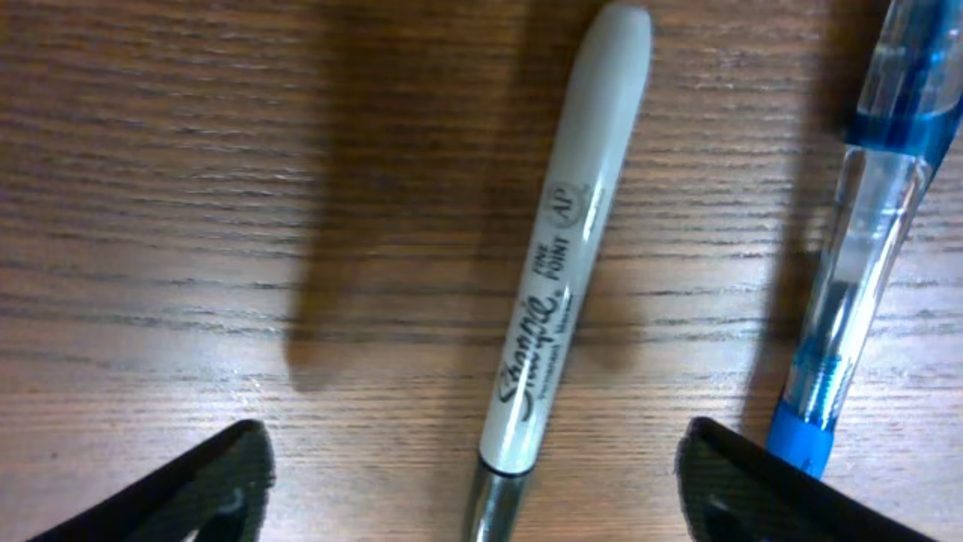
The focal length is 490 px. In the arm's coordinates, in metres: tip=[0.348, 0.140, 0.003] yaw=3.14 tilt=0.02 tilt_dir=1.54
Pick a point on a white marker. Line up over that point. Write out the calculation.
White marker: pixel (610, 73)
Going straight down, the gripper lands at: (478, 425)
Gap right in the image ≈ 0.019 m
Gap up in the image ≈ 0.067 m
Image right, in the arm's axes = (cos(yaw), sin(yaw)) = (cos(3.14), sin(3.14)) = (-1.000, 0.002)
Image up, in the arm's axes = (-sin(yaw), cos(yaw)) = (-0.002, -1.000)
Move = gap right × image right + gap up × image up = 0.019 × (-1.000, 0.002) + 0.067 × (-0.002, -1.000) = (-0.019, -0.067) m
New position = tip + move = (0.348, 0.140) + (-0.019, -0.067) = (0.329, 0.073) m
Distance to move = √((-0.019)² + (-0.067)²) = 0.070 m
Already lined up (within 0.02 m)? 0.070 ≥ 0.02, so no
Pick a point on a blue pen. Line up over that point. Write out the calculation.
Blue pen: pixel (908, 112)
Going straight down, the gripper lands at: (478, 425)
Gap right in the image ≈ 0.064 m
Gap up in the image ≈ 0.062 m
Image right, in the arm's axes = (cos(yaw), sin(yaw)) = (cos(3.14), sin(3.14)) = (-1.000, 0.002)
Image up, in the arm's axes = (-sin(yaw), cos(yaw)) = (-0.002, -1.000)
Move = gap right × image right + gap up × image up = 0.064 × (-1.000, 0.002) + 0.062 × (-0.002, -1.000) = (-0.064, -0.062) m
New position = tip + move = (0.348, 0.140) + (-0.064, -0.062) = (0.284, 0.078) m
Distance to move = √((-0.064)² + (-0.062)²) = 0.089 m
Already lined up (within 0.02 m)? 0.089 ≥ 0.02, so no
